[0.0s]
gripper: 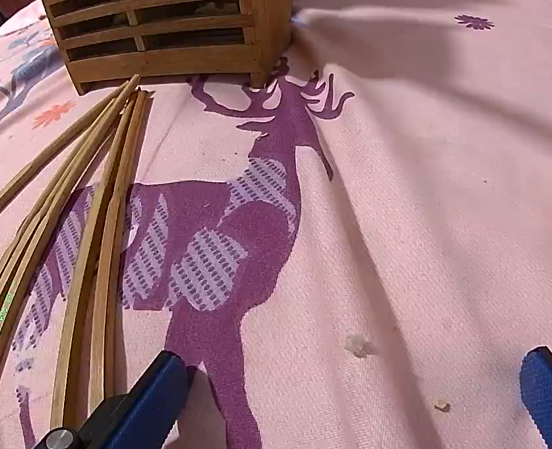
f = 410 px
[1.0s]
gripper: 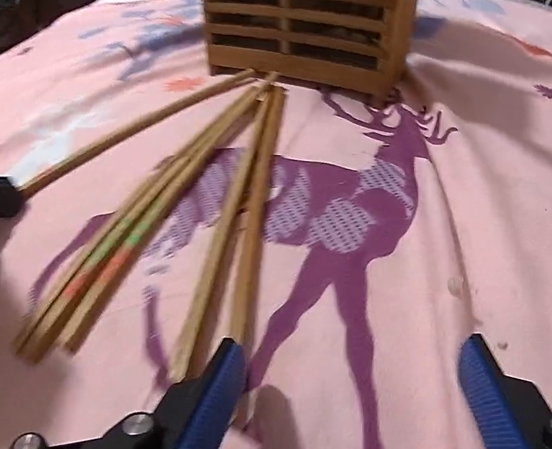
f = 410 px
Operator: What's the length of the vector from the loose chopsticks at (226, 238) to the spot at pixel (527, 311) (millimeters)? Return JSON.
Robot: {"estimate_mm": 130}
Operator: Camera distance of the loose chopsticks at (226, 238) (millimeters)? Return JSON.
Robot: {"estimate_mm": 176}
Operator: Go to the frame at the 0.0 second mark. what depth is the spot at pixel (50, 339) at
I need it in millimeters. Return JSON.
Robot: {"estimate_mm": 131}
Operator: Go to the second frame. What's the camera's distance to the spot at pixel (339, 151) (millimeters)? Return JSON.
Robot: {"estimate_mm": 215}
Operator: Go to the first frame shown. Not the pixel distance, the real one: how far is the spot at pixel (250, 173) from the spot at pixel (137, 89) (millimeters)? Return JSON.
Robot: {"estimate_mm": 110}
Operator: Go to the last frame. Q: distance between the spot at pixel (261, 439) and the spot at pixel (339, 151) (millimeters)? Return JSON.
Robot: {"estimate_mm": 151}
